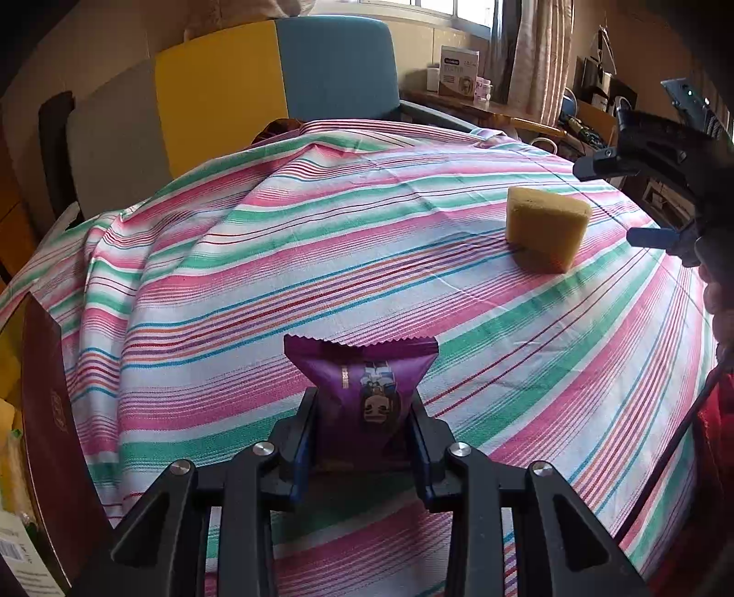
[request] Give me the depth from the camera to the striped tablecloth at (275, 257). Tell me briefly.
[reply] Looks like 19.5 centimeters.
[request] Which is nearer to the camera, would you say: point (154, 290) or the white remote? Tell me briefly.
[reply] I can't spot any white remote.
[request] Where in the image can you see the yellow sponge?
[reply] (546, 225)
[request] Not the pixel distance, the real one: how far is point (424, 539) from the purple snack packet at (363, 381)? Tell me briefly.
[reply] It comes to 7.4 centimeters.
